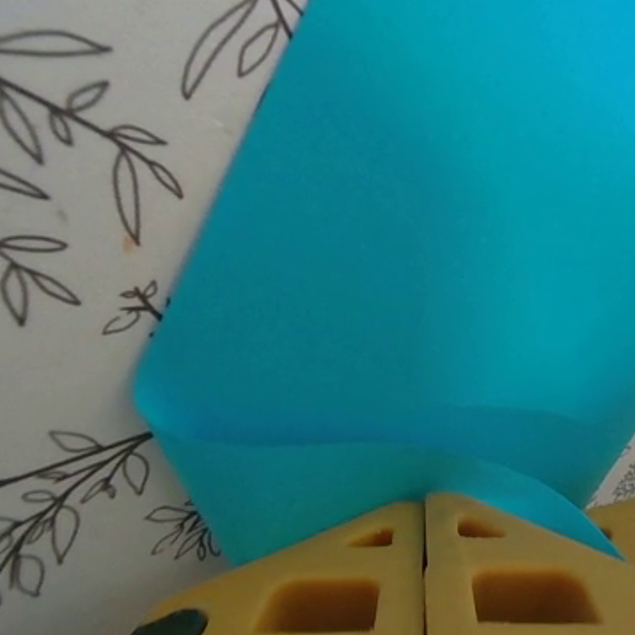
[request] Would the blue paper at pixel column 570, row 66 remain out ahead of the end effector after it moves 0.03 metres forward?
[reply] no
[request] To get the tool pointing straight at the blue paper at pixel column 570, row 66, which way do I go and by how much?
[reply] right by 0.016 metres, then up by 0.059 metres
